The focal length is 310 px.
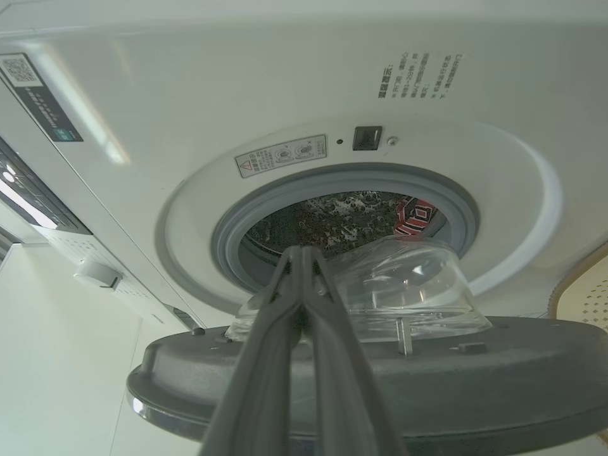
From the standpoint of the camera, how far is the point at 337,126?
23.0cm

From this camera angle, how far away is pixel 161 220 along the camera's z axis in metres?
0.28

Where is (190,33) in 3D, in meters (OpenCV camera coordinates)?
(-0.060, -0.102, 0.158)

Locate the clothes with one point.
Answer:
(416, 218)

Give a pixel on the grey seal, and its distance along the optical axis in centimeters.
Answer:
(229,234), 32.0 centimeters

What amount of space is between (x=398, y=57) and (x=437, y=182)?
14.2 cm

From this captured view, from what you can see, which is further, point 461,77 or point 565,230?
point 565,230

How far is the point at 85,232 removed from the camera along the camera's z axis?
28.1cm

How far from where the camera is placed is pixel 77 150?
0.675 feet

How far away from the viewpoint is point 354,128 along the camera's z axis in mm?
234

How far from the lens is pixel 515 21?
0.527 ft

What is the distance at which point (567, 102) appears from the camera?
199 millimetres

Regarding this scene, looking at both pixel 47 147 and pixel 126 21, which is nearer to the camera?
pixel 126 21

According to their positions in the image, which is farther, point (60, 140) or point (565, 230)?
point (565, 230)

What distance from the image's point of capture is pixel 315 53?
0.17m

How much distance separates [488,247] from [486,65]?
27.4 centimetres

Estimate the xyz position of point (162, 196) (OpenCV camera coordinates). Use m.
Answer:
(-0.116, -0.026, 0.249)

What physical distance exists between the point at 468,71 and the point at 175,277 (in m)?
0.34
